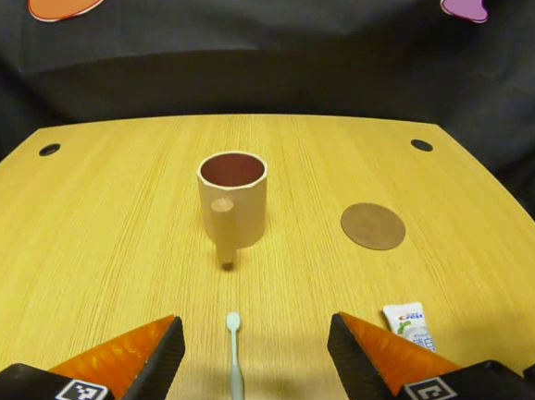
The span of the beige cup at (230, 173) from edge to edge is 0.062 m.
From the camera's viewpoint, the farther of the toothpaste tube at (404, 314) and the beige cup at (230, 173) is the beige cup.
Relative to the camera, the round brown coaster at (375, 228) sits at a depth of 0.336 m.
